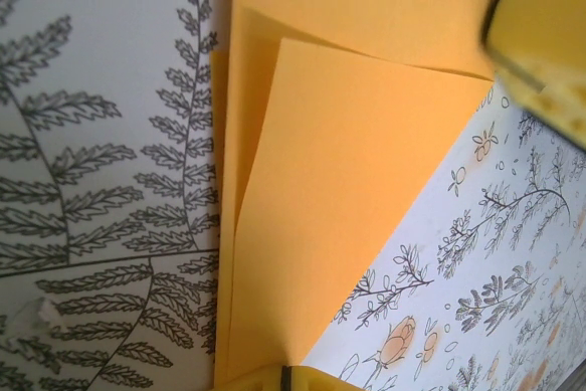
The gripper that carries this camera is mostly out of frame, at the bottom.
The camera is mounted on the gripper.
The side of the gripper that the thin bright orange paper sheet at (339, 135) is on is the right.
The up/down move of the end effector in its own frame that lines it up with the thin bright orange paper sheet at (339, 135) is 0.056 m up.
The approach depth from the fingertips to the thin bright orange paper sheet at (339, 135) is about 0.014 m.
